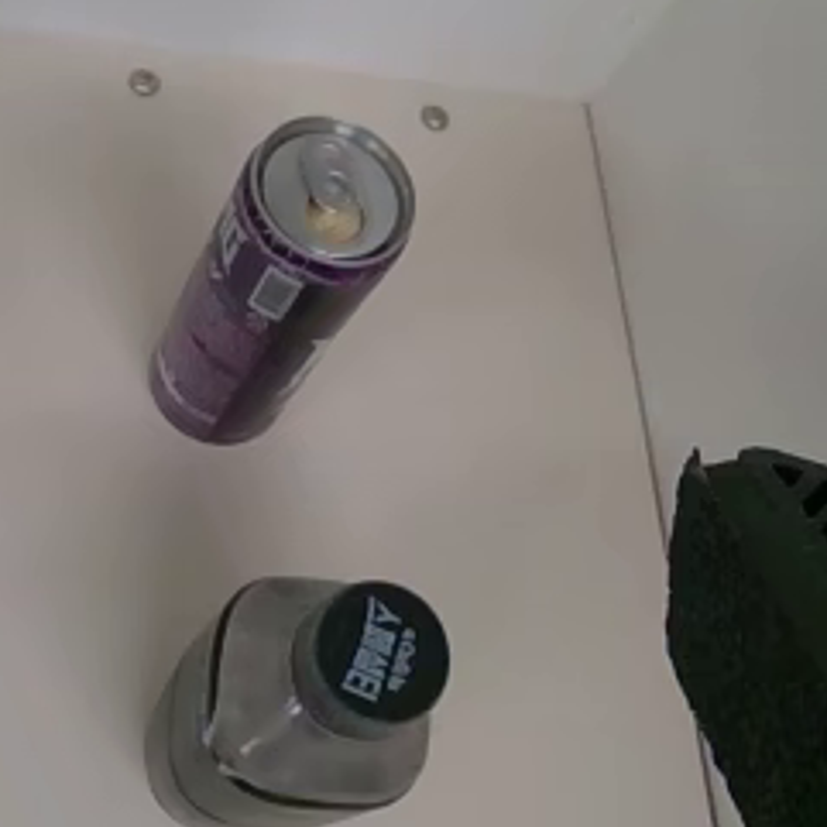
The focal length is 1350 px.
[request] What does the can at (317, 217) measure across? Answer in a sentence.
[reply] The can at (317, 217) is approximately 5.1 cm in width.
